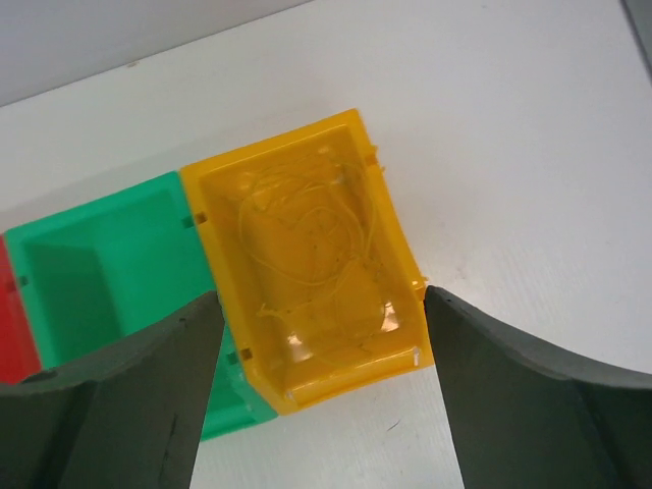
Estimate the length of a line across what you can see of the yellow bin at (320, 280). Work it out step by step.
Physical size ≈ 17.8 cm
Opposite edges: (270, 138), (355, 387)
Size in pixels = √((355 − 270)² + (387 − 138)²) = 263 px
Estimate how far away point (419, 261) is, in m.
0.32
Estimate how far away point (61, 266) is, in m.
0.28
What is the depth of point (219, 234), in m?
0.25
